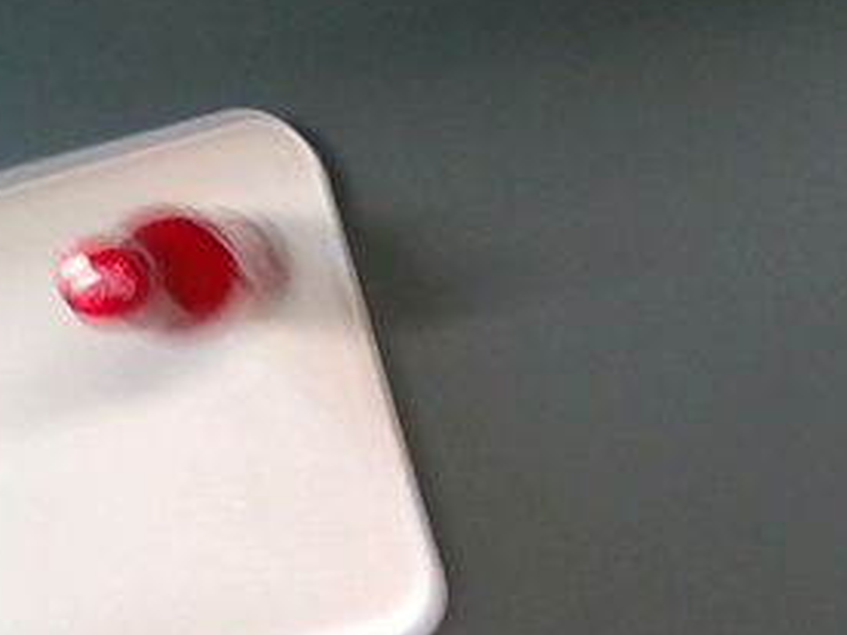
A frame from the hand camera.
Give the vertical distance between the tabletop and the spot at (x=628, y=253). It's 0.0 cm up.
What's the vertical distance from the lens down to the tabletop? The camera is at 58.0 cm.
